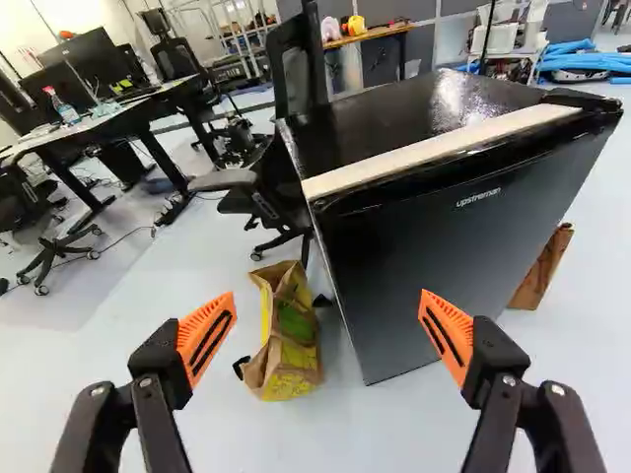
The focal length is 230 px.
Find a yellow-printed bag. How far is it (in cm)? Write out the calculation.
Location: (283, 371)
Edge pixels: (270, 266), (280, 399)
Size in the image = sqrt((280 - 270)**2 + (399 - 266)**2) = 133 px
Physical size ~ 45.8 cm
Distance = focal length * physical size / size in the image = 230 * 45.8 / 133 = 79.2 cm
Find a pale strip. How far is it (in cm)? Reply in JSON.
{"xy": [385, 165], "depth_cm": 31.6}
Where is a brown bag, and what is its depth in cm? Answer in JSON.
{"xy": [528, 295], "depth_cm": 86.1}
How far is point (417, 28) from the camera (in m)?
2.410
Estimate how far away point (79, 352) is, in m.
1.200
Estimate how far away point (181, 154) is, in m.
3.142
